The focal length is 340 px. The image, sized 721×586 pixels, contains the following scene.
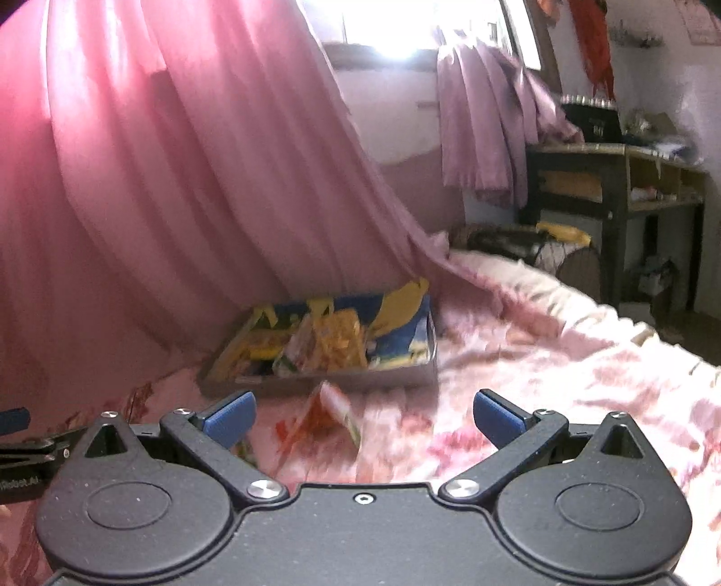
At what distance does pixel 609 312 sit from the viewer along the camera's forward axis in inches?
15.54

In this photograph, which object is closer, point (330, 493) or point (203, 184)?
point (330, 493)

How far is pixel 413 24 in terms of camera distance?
2.282ft

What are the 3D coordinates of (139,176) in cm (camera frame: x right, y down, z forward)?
(-41.6, -25.0, 48.6)

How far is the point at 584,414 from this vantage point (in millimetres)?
320

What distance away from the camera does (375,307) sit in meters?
0.642

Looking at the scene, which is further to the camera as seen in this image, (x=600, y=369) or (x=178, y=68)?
(x=178, y=68)

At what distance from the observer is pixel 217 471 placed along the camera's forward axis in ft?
0.197

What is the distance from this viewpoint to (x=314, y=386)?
437mm

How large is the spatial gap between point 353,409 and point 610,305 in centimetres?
65.6

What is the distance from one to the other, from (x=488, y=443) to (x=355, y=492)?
12.69 inches

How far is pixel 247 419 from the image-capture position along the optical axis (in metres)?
0.117

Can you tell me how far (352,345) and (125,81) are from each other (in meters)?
0.682

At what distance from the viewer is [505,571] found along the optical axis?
1.38 inches

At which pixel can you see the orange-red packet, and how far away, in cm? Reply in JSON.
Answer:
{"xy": [331, 419], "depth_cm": 36.9}

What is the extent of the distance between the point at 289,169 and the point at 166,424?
0.574 metres

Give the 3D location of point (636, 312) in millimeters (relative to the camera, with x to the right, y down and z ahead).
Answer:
(1291, 7, 1210)

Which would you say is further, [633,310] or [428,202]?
[633,310]
